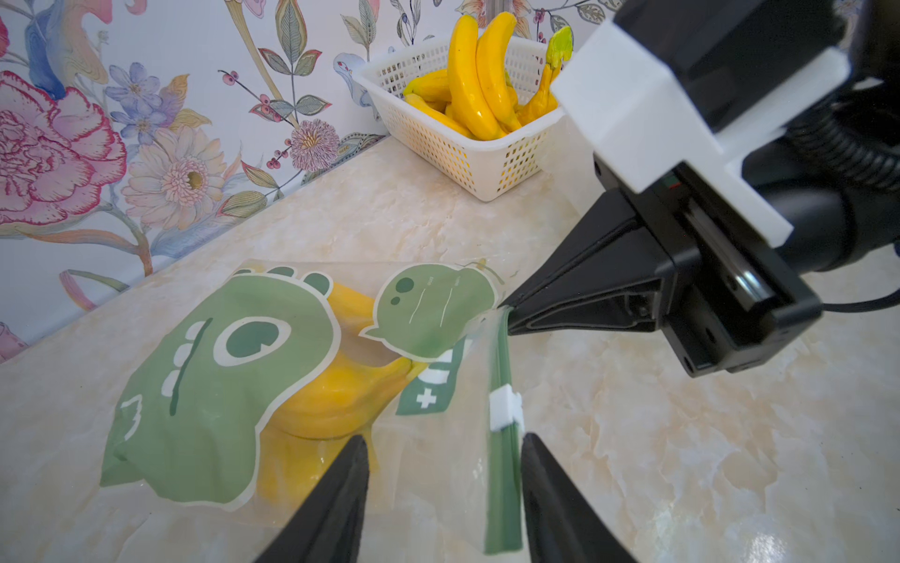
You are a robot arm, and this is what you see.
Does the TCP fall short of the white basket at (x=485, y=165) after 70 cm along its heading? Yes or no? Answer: No.
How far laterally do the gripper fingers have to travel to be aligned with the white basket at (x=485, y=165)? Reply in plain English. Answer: The TCP must translate sideways to align with the white basket at (x=485, y=165), by 4.7 cm right.
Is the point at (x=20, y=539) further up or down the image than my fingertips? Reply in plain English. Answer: In the image, the point at (x=20, y=539) appears further down.
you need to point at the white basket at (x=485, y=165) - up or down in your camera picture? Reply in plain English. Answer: The gripper, to aim squarely at the white basket at (x=485, y=165), must move in the image up.
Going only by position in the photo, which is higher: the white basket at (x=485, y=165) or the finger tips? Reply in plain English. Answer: In the photo, the white basket at (x=485, y=165) appears higher than the finger tips.
